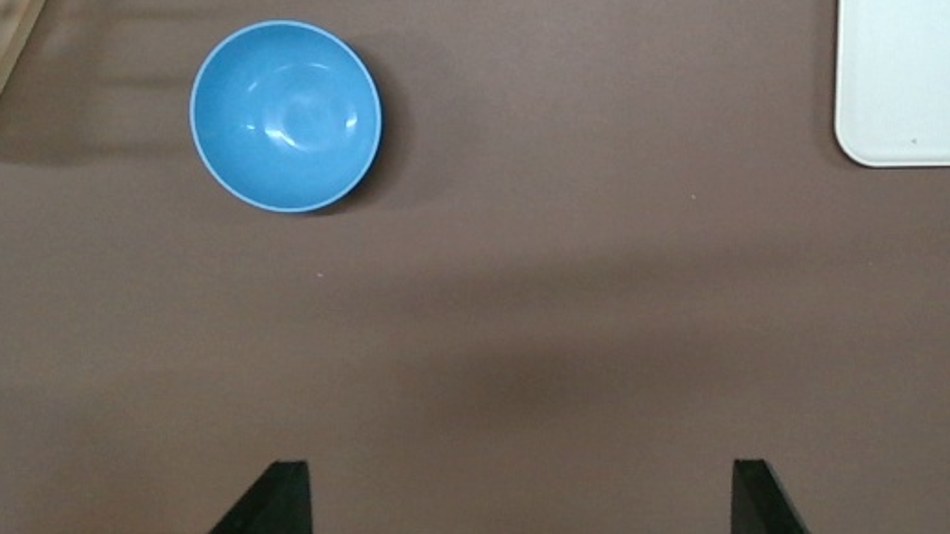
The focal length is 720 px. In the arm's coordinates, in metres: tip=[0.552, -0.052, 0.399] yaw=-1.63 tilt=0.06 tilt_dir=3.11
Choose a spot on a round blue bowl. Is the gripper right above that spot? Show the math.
Round blue bowl: at (288, 115)
Where the gripper would land: (554, 207)
Gap right in the image: about -0.199 m
Gap up in the image: about 0.076 m
Image right, in the arm's axes = (cos(yaw), sin(yaw)) = (cos(-1.63), sin(-1.63)) = (-0.059, -0.998)
Image up, in the arm's axes = (-sin(yaw), cos(yaw)) = (0.998, -0.059)
Move = gap right * image right + gap up * image up = -0.199 * (-0.059, -0.998) + 0.076 * (0.998, -0.059) = (0.088, 0.194) m
Goal = tip + move = (0.552, -0.052) + (0.088, 0.194) = (0.640, 0.142) m
Distance to move = sqrt(0.088^2 + 0.194^2) = 0.213 m
Lined up (within 0.02 m)? 0.213 >= 0.02, so no
